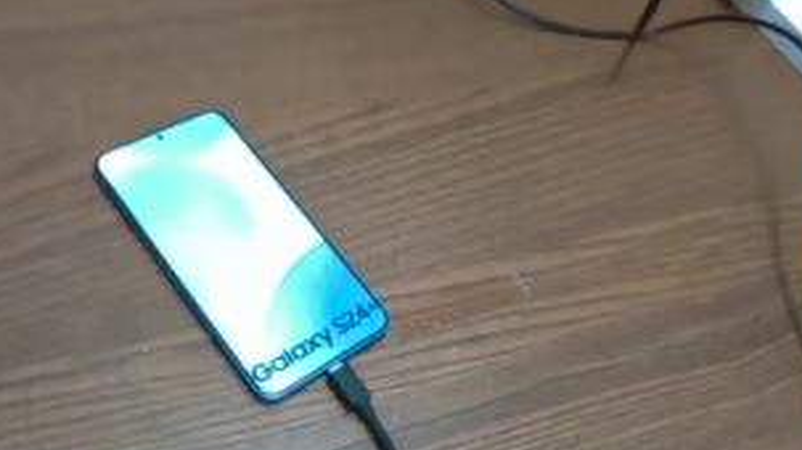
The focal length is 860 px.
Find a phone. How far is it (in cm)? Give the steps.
Pixel: (289, 311)
Edges: (181, 289), (295, 206)
Size in pixels = √((295 − 181)² + (289 − 206)²) = 141 px
Physical size ≈ 7.1 cm
Depth = focal length × physical size / size in pixels = 860 × 7.1 / 141 = 43.3 cm
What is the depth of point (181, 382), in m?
0.380
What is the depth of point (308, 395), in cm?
39.1
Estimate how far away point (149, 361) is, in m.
0.382
